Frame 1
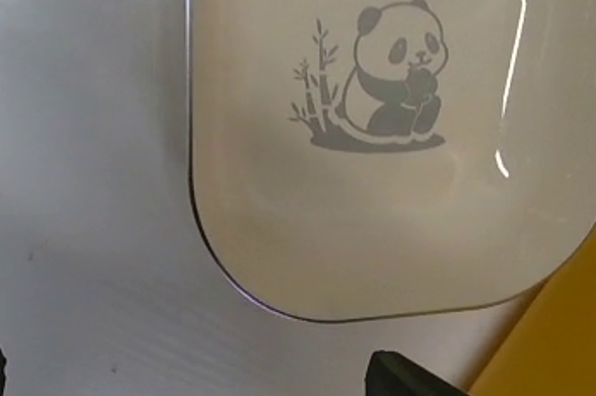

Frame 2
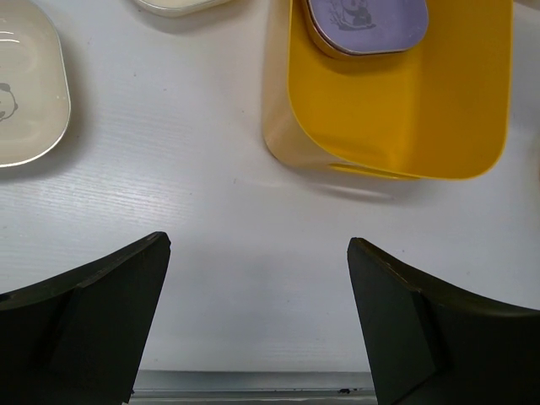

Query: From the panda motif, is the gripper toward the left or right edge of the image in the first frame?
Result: left
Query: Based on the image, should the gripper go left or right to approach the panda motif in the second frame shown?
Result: left
